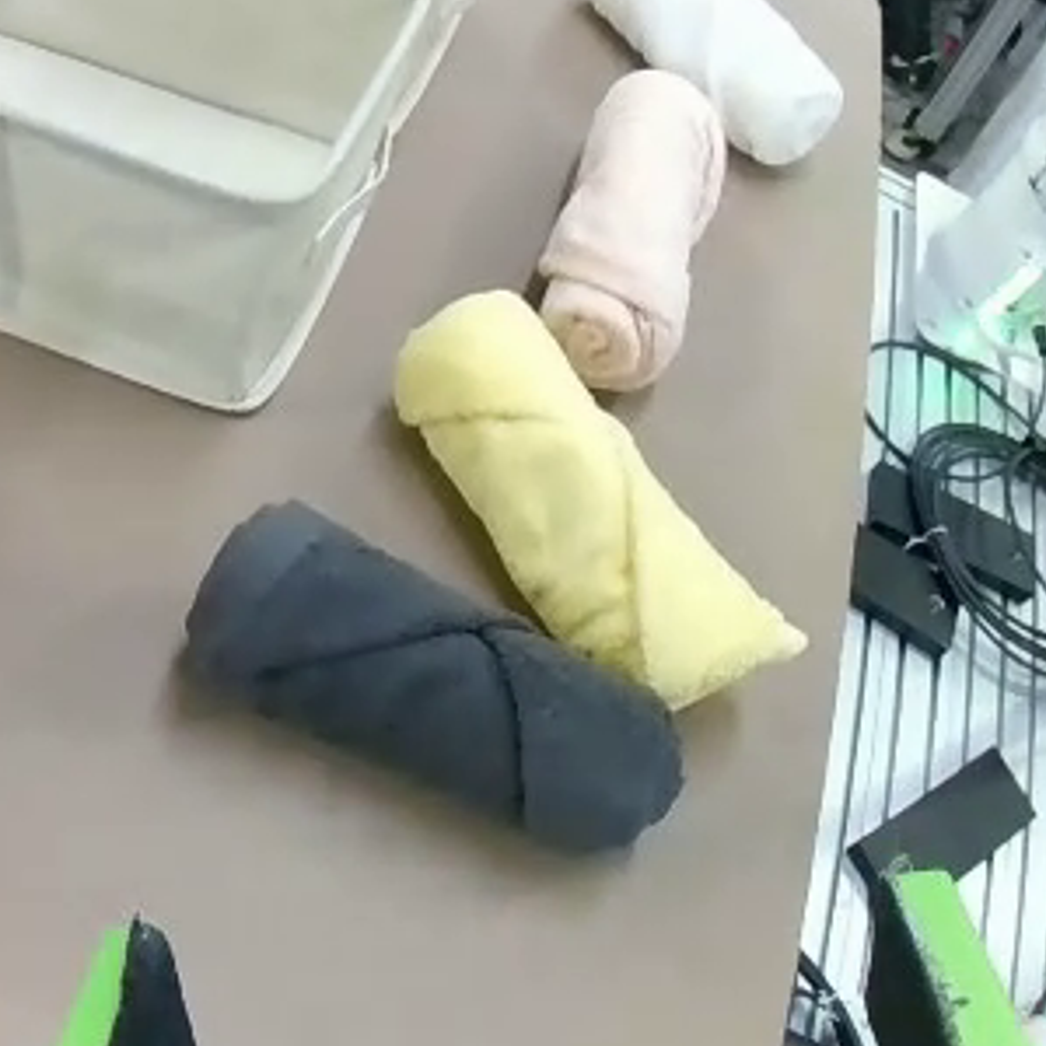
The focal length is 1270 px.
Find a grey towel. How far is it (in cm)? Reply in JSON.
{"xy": [334, 638], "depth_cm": 48.3}
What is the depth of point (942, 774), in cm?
79.8
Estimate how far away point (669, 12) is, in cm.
80.9
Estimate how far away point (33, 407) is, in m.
0.59
